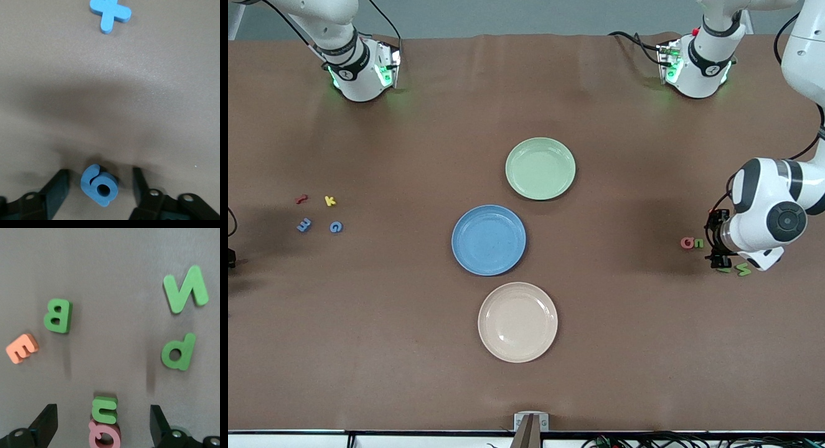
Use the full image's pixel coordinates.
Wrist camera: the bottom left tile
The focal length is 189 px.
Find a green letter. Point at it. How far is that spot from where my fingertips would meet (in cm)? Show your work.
Where the fingertips would meet: pixel (103, 417), depth ≈ 16.4 cm
Green letter: pixel (104, 408), depth ≈ 18.8 cm
Forward = object depth - fingertip depth = 18.8 - 16.4 = 2.4 cm
Right of the fingertips ≈ -0.1 cm
Down from the fingertips ≈ 0.0 cm
Straight-line distance = sqrt(forward^2 + right^2 + down^2) = sqrt(2.4^2 + (-0.1)^2 + 0.0^2) = 2.4 cm
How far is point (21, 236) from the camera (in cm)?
18.4
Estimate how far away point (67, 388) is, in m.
0.194
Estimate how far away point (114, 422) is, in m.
0.181
